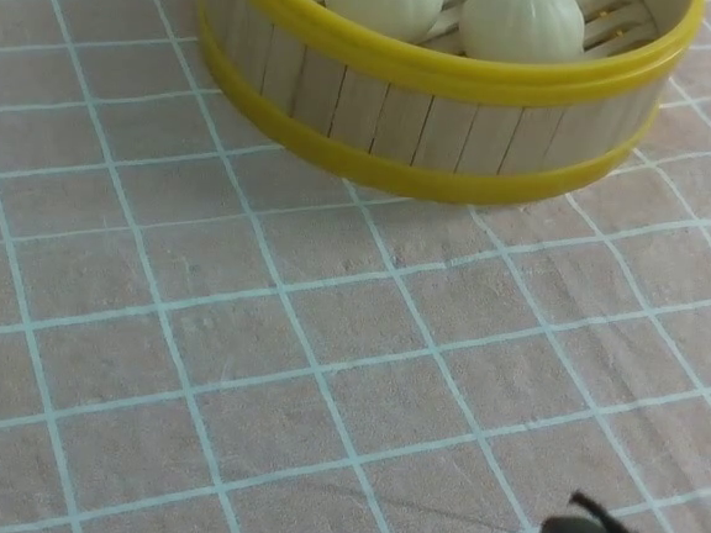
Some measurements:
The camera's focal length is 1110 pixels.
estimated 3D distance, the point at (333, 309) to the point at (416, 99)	9 cm
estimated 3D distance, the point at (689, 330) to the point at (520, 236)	8 cm
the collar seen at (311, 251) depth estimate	Not in view
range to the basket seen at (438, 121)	46 cm
